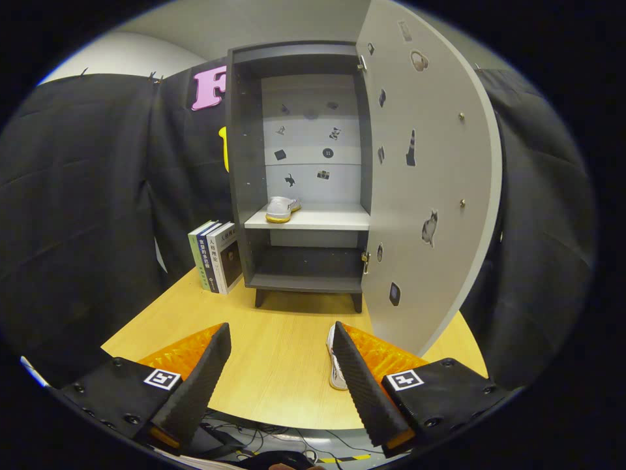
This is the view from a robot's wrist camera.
- lens-to-light wooden table seen at column 276, row 352 distance: 46.2cm
- the surface at column 330, row 166 depth (from camera): 71.4cm
- sensor-to-small grey shoe cabinet seen at column 246, row 163 distance: 53.3cm
- depth of the surface at column 325, row 206: 71.1cm
- the surface at column 288, row 390 observed depth: 34.9cm
- camera-nearest of the surface at column 287, row 337 and the surface at column 149, row 117: the surface at column 287, row 337
